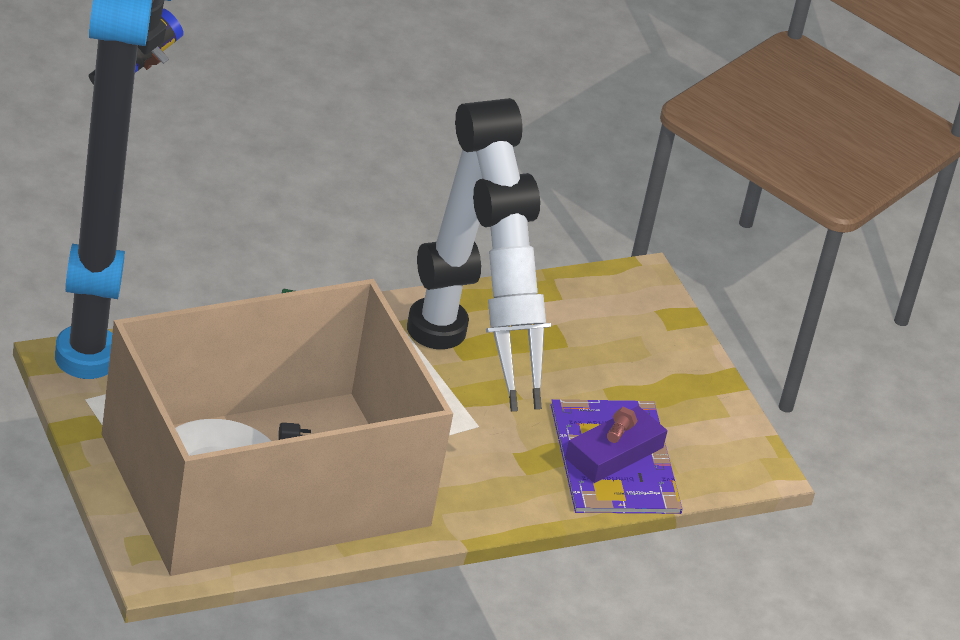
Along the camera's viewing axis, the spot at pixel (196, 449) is 5.0 metres out.
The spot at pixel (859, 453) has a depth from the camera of 6.3 metres.
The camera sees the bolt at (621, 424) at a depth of 5.1 metres.
